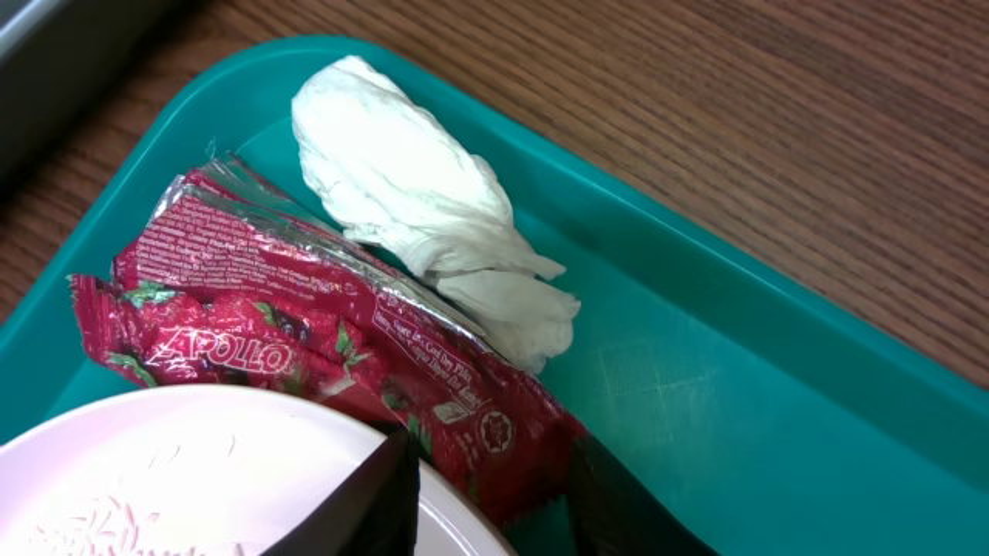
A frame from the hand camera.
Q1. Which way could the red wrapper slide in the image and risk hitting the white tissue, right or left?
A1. Right

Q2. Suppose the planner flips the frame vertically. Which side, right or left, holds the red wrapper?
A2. Left

